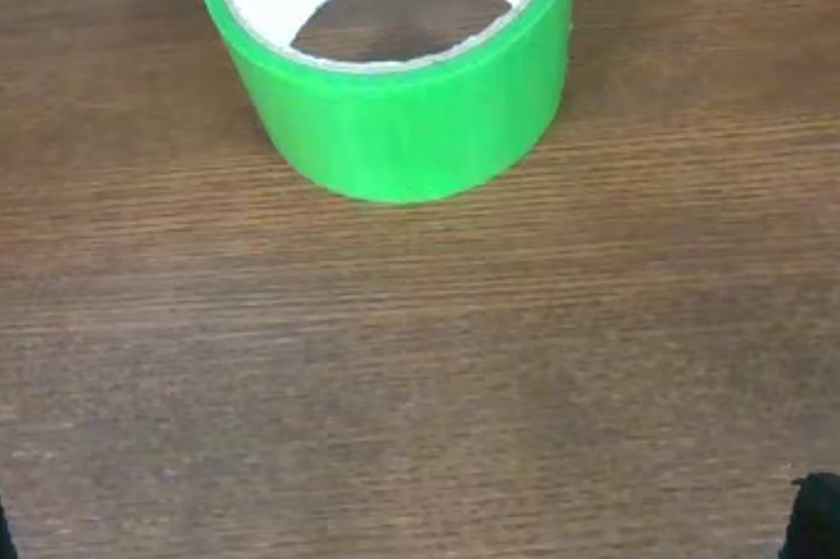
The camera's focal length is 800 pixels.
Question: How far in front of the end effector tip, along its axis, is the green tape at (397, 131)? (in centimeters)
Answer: 10.4

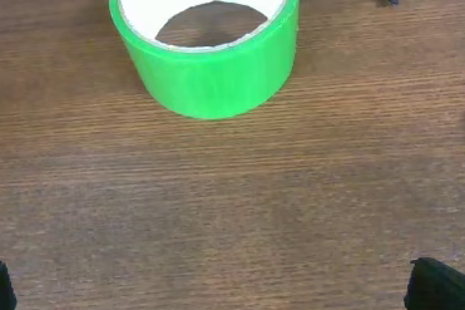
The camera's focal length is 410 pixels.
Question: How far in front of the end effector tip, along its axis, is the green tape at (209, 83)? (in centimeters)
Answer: 10.5

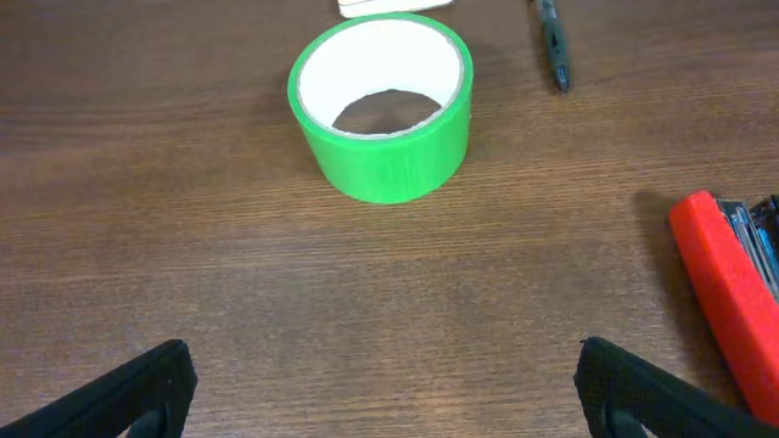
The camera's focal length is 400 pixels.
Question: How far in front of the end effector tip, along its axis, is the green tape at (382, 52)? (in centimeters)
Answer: 17.1

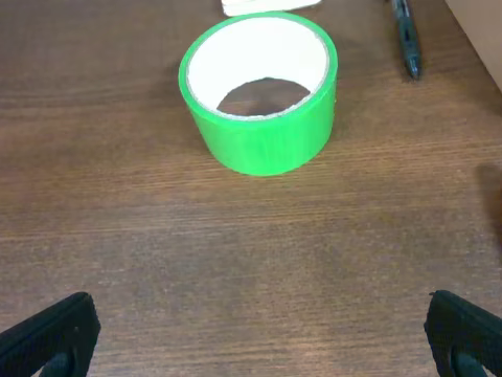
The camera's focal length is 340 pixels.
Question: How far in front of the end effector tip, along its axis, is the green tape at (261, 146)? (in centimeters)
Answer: 10.5

